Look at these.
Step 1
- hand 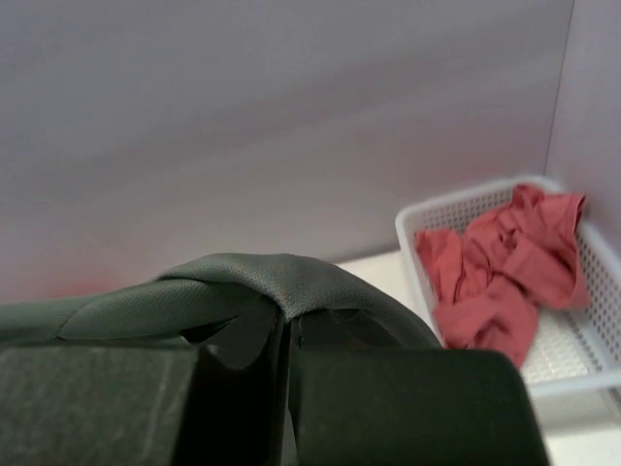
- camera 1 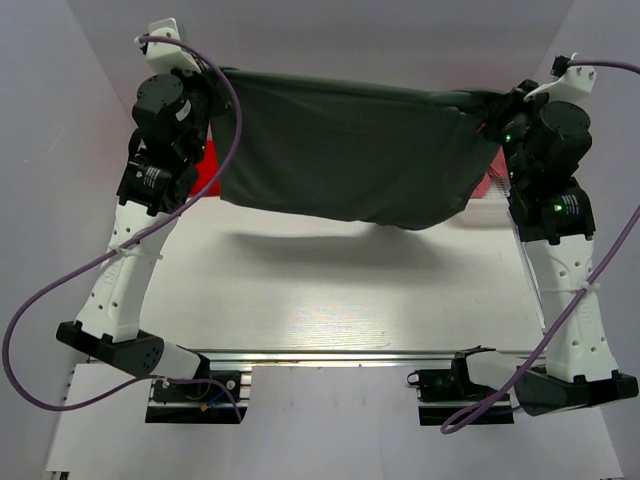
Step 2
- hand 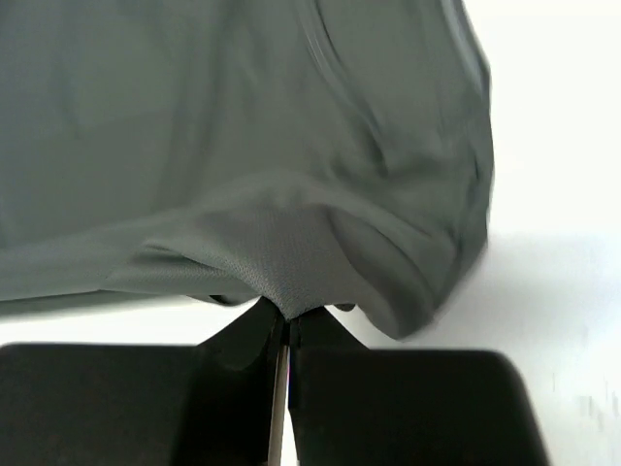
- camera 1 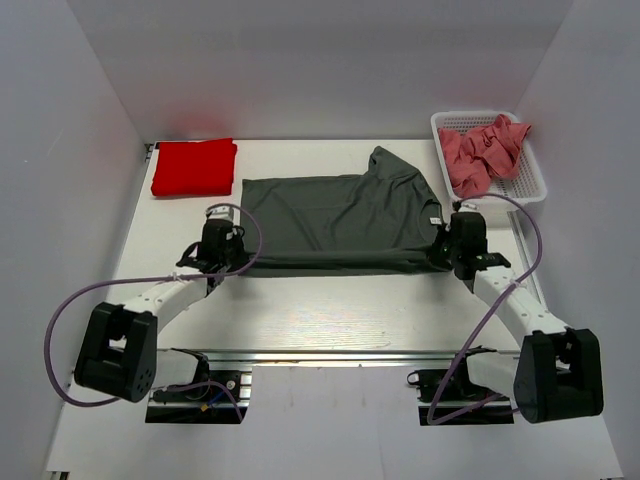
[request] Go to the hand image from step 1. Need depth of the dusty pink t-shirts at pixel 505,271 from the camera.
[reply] 57.6 cm
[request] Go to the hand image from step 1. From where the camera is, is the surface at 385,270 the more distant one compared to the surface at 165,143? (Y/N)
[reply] Y
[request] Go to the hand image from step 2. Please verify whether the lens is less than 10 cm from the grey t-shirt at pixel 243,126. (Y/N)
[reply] N
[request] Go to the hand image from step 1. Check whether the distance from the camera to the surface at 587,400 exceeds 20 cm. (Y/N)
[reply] Y
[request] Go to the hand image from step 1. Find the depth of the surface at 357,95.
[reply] 52.9 cm
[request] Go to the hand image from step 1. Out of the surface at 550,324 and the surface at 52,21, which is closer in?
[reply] the surface at 52,21
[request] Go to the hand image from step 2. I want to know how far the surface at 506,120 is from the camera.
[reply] 18.3 cm
